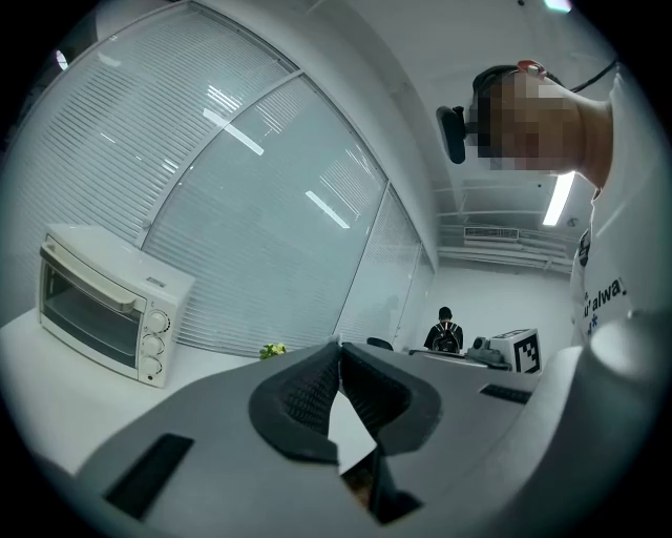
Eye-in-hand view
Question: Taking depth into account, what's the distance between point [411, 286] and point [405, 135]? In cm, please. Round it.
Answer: Around 207 centimetres.

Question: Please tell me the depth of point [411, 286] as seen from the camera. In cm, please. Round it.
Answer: Close to 204 centimetres.

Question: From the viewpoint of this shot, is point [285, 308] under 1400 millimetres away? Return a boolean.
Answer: True

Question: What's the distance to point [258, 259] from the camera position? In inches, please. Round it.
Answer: About 26 inches.

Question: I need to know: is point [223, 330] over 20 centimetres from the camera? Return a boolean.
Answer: True

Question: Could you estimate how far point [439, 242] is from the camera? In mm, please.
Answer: Looks like 3116 millimetres.

